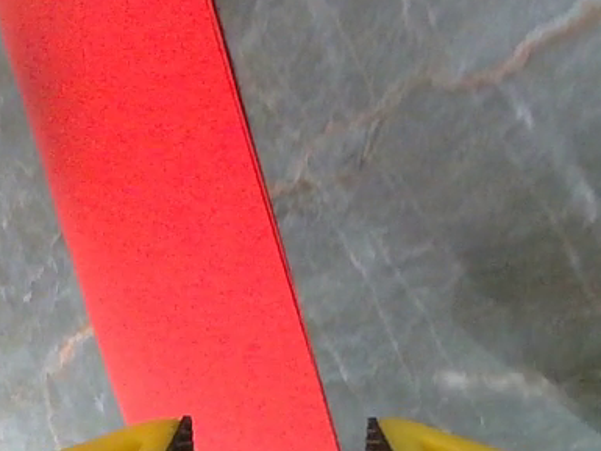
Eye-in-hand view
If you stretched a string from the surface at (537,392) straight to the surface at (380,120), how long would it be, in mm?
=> Approx. 52 mm.
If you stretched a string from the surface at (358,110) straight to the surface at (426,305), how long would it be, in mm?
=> Approx. 37 mm.
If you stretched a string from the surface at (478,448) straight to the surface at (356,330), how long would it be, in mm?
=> Approx. 47 mm.
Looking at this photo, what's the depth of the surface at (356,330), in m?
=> Approx. 0.125 m.
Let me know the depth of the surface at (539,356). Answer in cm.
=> Approx. 9.9 cm.
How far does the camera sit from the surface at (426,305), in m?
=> Approx. 0.111 m.
